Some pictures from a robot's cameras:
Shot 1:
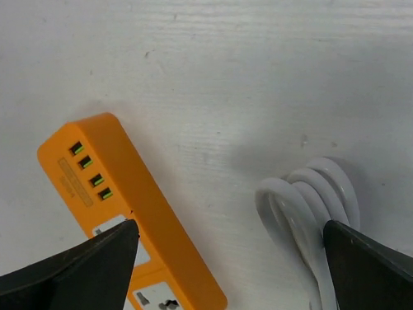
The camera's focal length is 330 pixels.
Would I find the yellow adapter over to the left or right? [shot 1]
left
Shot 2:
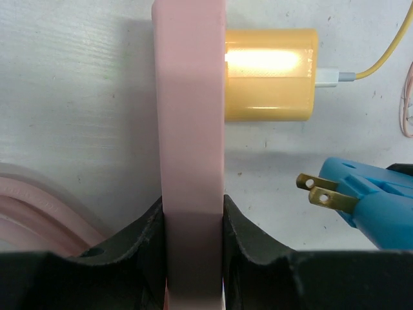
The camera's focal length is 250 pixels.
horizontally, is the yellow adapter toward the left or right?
right
